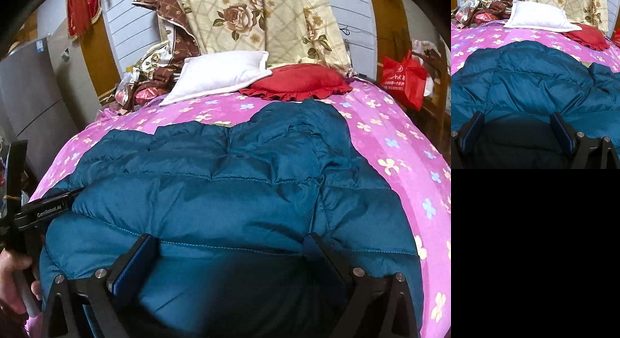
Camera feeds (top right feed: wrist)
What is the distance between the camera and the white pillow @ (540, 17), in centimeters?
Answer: 50.7 cm.
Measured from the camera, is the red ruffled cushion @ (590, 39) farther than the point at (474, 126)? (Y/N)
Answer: Y.
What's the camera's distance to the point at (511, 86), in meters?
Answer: 0.129 m.
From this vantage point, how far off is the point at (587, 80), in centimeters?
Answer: 15.9 cm.
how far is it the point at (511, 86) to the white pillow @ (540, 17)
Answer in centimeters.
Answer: 54.8 cm.
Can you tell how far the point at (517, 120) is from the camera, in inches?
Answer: 4.4 in.
